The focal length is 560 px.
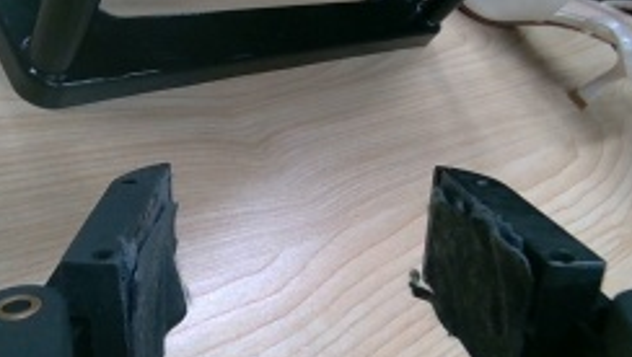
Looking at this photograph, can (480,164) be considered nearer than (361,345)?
No

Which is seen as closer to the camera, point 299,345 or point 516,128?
point 299,345

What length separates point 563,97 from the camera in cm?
45.3

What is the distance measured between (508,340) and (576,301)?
0.011 m

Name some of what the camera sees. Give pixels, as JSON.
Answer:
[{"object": "sandal", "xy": [591, 1]}]

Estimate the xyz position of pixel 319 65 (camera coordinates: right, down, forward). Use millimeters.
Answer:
(1, -58, 296)

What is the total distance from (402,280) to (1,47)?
0.606 ft

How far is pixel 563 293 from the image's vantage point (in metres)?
0.074

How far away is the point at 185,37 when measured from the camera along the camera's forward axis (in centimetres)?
23.4

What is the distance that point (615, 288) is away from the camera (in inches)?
13.85

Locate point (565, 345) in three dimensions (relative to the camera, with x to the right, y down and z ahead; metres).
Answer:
(0.032, 0.022, 0.077)

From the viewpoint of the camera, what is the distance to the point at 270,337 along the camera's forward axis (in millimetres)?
197

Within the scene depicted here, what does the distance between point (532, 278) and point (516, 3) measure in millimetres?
383

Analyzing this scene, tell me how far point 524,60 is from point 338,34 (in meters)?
0.206

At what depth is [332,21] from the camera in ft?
0.993

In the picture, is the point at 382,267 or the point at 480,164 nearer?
the point at 382,267

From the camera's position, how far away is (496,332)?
84 mm

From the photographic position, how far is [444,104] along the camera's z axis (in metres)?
0.347
